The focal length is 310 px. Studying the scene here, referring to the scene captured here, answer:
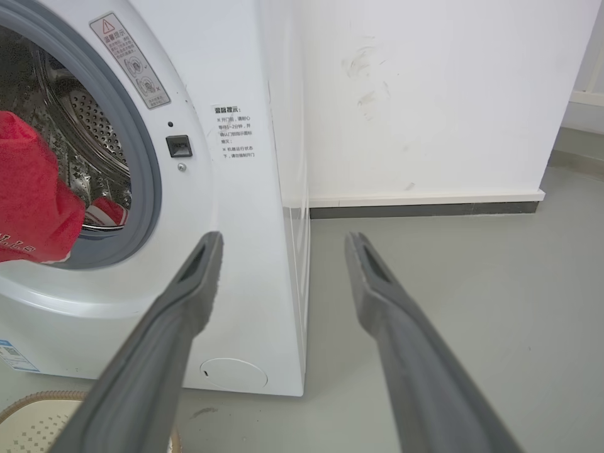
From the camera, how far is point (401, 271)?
806 mm

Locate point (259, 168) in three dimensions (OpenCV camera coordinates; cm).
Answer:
(-4.0, -5.4, 28.9)

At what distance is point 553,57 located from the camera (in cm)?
72.4

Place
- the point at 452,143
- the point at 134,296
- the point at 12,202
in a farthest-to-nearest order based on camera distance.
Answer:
the point at 452,143, the point at 134,296, the point at 12,202

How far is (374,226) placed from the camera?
97.2 centimetres

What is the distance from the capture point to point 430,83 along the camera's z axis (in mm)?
776

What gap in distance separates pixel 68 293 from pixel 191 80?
401 mm

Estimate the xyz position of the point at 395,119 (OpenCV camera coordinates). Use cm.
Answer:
(24.4, -28.2, 83.3)

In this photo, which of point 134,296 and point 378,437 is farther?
point 378,437

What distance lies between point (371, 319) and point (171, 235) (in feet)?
1.087

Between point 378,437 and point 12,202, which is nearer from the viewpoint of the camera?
point 12,202

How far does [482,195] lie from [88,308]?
1000 millimetres

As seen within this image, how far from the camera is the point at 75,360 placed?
20.96 inches

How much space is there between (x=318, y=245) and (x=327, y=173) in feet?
0.705

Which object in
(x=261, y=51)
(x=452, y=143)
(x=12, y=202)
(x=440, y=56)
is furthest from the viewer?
(x=452, y=143)

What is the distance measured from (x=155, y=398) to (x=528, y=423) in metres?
0.659

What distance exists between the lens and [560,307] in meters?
0.683

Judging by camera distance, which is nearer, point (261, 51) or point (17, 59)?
point (261, 51)

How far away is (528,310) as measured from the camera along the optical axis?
0.685m

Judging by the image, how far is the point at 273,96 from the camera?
0.265 m

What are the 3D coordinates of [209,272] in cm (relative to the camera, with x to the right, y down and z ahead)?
(-2.8, 1.4, 9.1)

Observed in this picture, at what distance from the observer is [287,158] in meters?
0.357

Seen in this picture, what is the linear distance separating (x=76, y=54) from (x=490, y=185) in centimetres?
99.7
